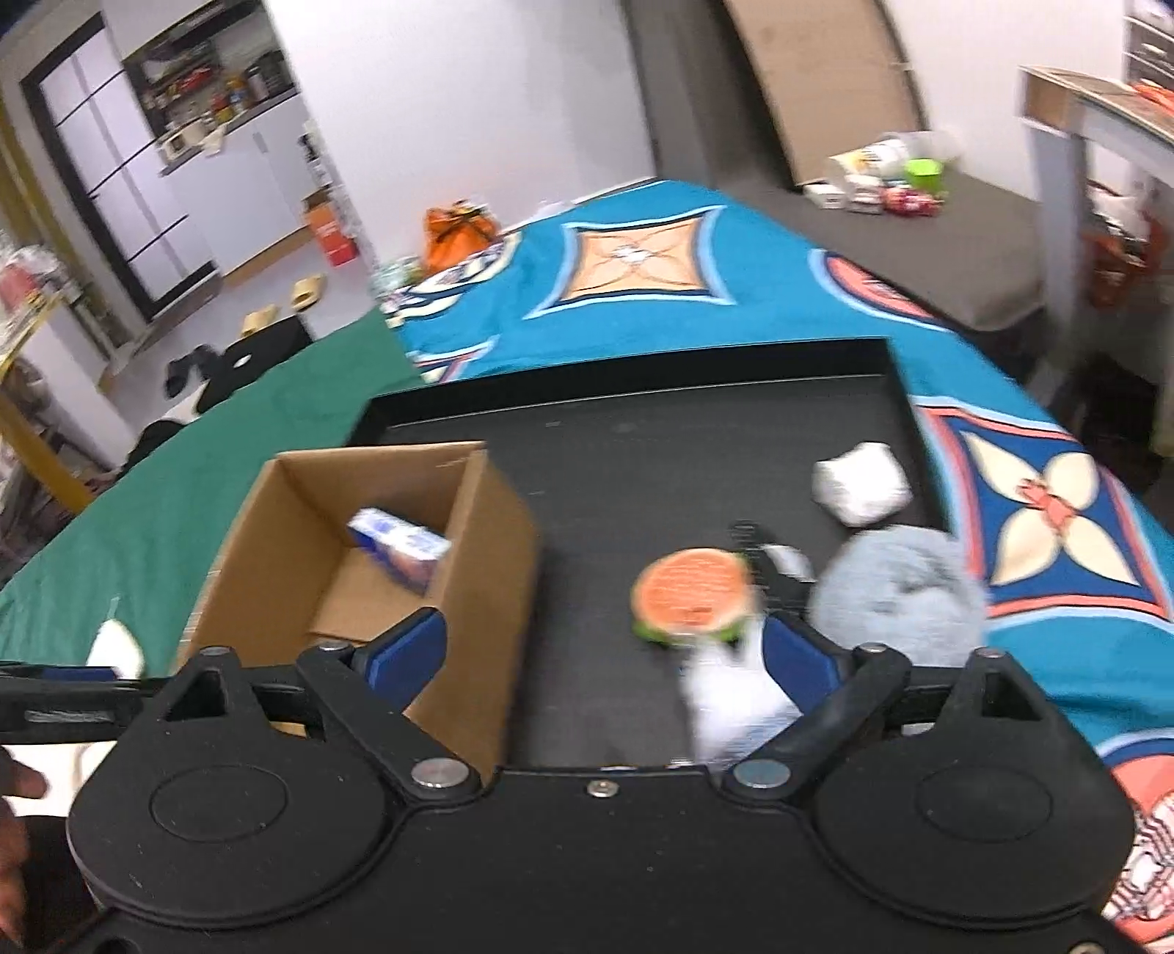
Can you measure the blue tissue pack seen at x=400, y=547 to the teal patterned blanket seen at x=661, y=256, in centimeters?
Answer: 39.3 cm
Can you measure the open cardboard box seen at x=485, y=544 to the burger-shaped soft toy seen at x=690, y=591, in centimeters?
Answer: 10.3 cm
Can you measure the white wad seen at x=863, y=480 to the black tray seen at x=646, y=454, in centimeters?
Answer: 14.3 cm
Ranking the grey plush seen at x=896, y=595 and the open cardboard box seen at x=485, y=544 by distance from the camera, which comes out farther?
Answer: the open cardboard box
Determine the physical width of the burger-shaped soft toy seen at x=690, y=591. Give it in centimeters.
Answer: 6.4 cm
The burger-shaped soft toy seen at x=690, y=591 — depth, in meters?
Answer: 0.264 m
